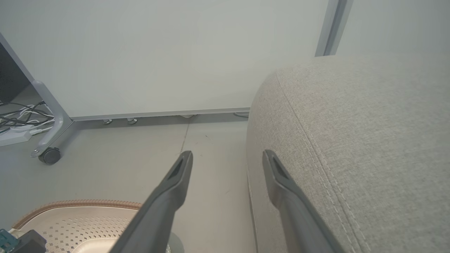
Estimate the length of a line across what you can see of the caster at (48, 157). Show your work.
Physical size ≈ 6.5 cm
Edge pixels: (44, 162), (58, 149)
Size in pixels = √((58 - 44)² + (162 - 149)²) = 19 px
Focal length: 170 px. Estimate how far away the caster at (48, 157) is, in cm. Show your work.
Distance = focal length · physical size / size in pixels = 170 · 6.5 / 19 = 58.2 cm
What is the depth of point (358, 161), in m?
0.14
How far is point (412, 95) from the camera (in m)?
0.17
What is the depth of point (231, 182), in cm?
53.9
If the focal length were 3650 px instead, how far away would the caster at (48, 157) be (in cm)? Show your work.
Distance = focal length · physical size / size in pixels = 3650 · 6.5 / 19 = 1248.7 cm
